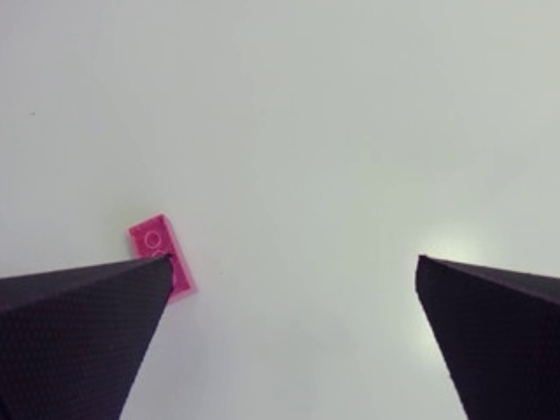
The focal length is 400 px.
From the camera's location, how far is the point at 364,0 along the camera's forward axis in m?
0.38

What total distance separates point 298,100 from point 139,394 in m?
0.28

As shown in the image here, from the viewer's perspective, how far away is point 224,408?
27.6 cm

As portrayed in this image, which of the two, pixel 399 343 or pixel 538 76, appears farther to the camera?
pixel 538 76

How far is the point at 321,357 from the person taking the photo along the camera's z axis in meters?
0.28

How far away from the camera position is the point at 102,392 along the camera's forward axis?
78 mm

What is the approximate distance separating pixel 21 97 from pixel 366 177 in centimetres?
37.5

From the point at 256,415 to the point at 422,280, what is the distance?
218 millimetres

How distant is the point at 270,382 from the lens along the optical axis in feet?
0.92

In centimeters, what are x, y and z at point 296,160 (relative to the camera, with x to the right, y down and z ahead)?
(1.4, -4.1, 32.8)

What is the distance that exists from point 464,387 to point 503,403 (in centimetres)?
1.7

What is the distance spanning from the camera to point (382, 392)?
274 mm

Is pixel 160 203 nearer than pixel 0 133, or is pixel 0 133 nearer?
pixel 160 203

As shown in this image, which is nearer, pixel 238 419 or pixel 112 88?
pixel 238 419

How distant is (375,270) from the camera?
0.30 meters

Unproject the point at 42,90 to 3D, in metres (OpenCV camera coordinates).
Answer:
(-0.260, -0.122, 0.364)

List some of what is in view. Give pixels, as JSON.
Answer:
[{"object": "long red plastic duplo brick", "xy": [158, 249]}]

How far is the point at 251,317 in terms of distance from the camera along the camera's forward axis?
0.967 ft
